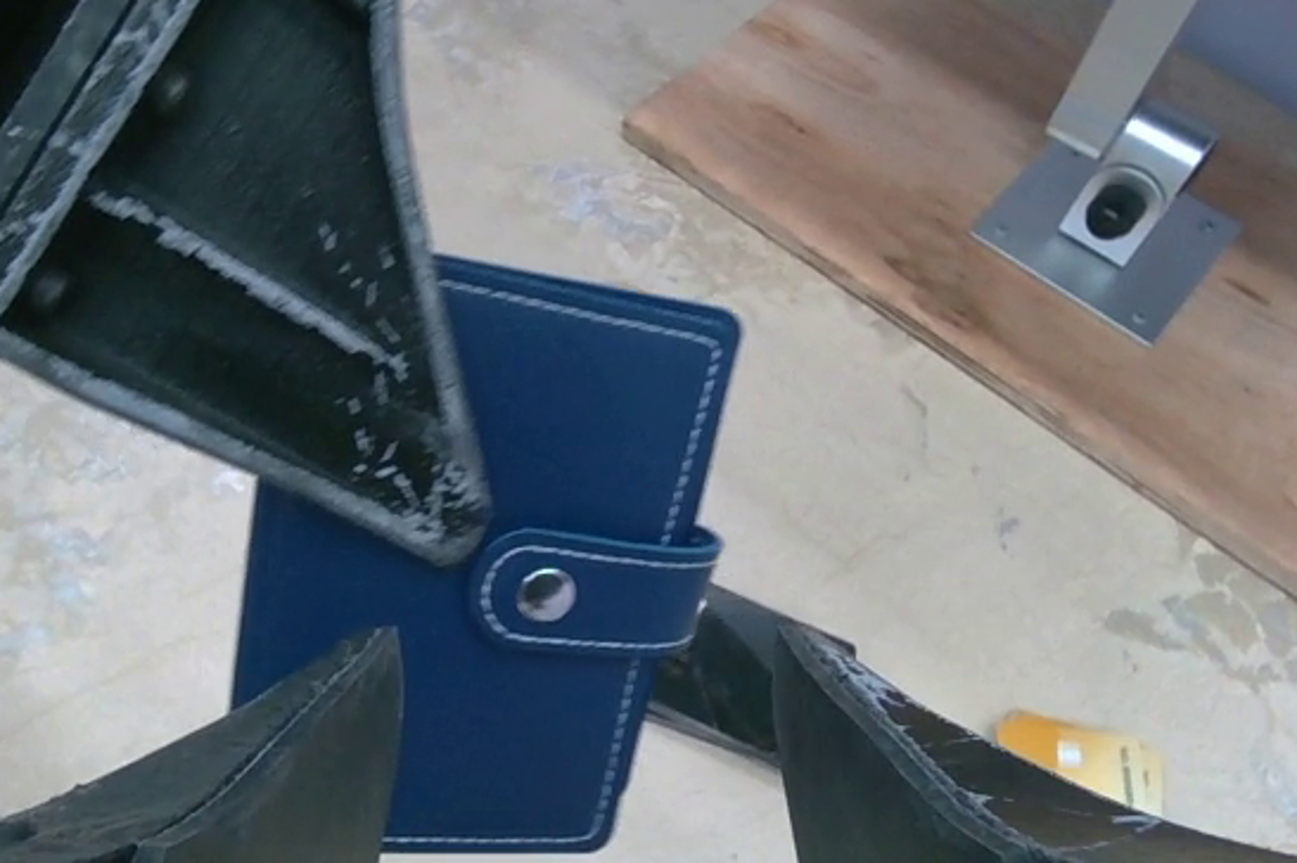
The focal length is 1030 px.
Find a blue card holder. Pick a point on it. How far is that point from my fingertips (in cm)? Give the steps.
Where the fingertips would meet: pixel (587, 661), depth ≈ 14.8 cm
Blue card holder: pixel (541, 629), depth ≈ 18.0 cm
Ahead = object depth - fingertip depth = 18.0 - 14.8 = 3.2 cm
Right of the fingertips ≈ -0.8 cm
Down from the fingertips ≈ 0.0 cm
Total distance = sqrt(ahead^2 + right^2 + down^2) = sqrt(3.2^2 + (-0.8)^2 + 0.0^2) = 3.3 cm
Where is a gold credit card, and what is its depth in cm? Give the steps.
Location: (1101, 759)
Edge pixels: (1003, 718), (1163, 785)
Size in pixels = sqrt((1163 - 1003)^2 + (785 - 718)^2) = 173 px
Actual size ≈ 6.1 cm
Distance = focal length * actual size / size in pixels = 1030 * 6.1 / 173 = 36.3 cm
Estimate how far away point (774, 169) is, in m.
0.514
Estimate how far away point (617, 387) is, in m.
0.175
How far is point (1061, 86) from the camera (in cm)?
55.2
